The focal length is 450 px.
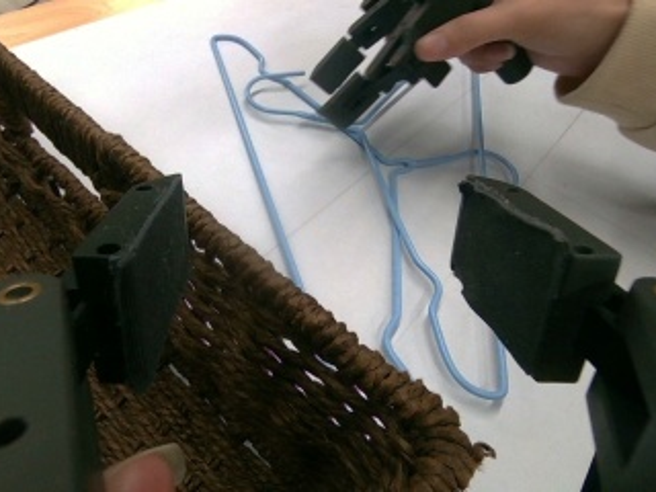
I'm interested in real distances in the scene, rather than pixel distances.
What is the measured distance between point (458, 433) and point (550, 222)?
50 millimetres

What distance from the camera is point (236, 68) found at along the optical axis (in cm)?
39.0

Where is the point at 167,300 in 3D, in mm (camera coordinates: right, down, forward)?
(-34, 12, 92)

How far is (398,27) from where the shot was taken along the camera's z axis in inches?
10.96

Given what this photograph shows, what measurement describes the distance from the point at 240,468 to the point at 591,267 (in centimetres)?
16.8

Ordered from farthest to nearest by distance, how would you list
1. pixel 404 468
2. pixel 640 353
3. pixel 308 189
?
pixel 308 189 → pixel 404 468 → pixel 640 353

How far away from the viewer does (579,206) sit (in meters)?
0.356

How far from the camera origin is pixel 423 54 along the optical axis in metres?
0.268

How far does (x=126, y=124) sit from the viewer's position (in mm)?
317

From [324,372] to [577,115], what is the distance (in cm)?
42.5

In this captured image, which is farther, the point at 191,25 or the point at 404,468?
the point at 191,25

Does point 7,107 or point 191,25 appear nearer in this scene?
point 7,107

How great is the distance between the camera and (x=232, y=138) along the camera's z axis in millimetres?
330

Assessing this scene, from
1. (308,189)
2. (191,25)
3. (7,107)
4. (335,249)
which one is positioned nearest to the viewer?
(7,107)

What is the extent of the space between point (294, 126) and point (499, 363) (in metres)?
0.225

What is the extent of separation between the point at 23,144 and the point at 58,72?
17.1cm

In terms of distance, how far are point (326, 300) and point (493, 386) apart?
100 mm

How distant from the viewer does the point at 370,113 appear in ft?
1.249

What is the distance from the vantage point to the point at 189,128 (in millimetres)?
327

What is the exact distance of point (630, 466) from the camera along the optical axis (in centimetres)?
6.6

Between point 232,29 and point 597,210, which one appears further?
point 232,29

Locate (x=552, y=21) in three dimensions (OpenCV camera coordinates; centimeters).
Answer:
(12.8, -12.9, 26.4)

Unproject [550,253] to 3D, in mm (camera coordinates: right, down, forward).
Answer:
(40, 1, 84)
